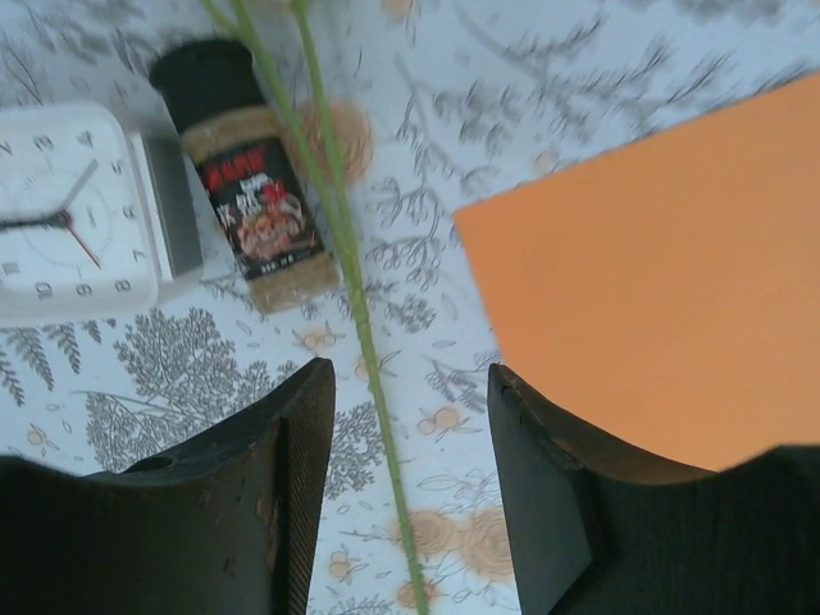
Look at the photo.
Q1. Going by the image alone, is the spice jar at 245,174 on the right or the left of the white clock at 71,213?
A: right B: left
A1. A

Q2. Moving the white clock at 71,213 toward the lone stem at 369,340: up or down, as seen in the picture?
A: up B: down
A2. B

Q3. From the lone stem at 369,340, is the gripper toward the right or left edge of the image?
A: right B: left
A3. A

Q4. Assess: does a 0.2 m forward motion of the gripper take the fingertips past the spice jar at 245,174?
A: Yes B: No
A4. A

